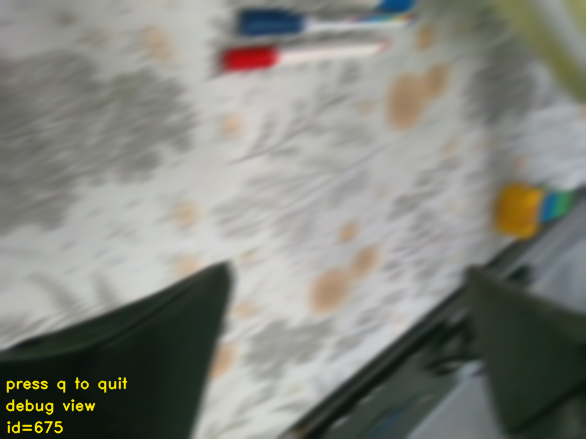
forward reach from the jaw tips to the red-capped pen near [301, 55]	16.3cm
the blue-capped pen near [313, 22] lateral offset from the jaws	left by 2.2cm
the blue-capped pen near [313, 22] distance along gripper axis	17.7cm
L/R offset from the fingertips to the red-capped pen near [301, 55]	left by 3.0cm
